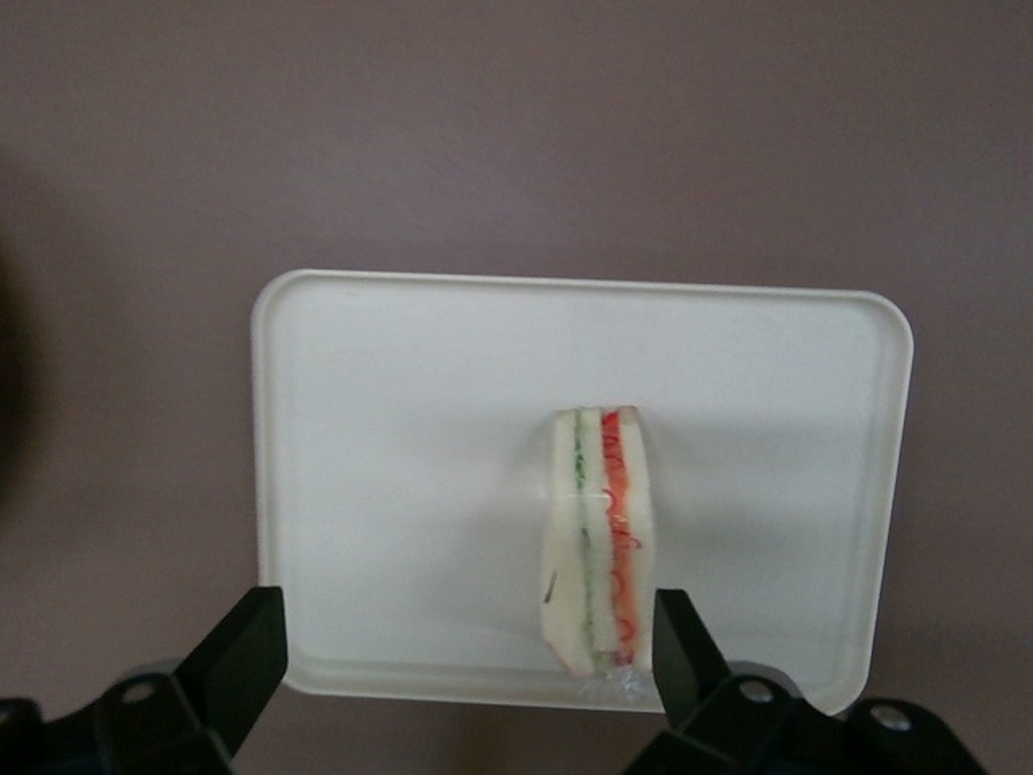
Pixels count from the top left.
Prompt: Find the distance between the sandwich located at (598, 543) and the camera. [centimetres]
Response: 32.5 cm

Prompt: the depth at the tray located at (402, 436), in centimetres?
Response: 37.9 cm

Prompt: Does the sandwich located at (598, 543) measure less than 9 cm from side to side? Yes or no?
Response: yes

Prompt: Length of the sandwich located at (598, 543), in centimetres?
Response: 14.6 cm

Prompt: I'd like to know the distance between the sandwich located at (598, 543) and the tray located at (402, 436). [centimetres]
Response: 13.4 cm

